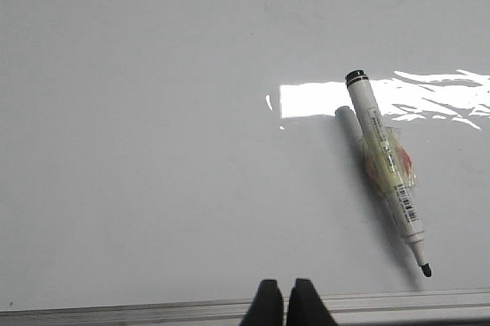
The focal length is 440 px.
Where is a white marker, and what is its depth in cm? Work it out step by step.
Position in the image: (396, 193)
Opposite edges: (351, 72), (427, 277)
Size in pixels = √((427 − 351)² + (277 − 72)²) = 219 px
Physical size ≈ 13.9 cm
Depth = focal length × physical size / size in pixels = 440 × 13.9 / 219 = 27.9 cm
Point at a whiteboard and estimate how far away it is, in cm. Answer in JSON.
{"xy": [180, 164], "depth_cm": 29.5}
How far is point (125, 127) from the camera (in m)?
0.30
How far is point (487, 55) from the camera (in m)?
0.34
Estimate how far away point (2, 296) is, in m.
0.26
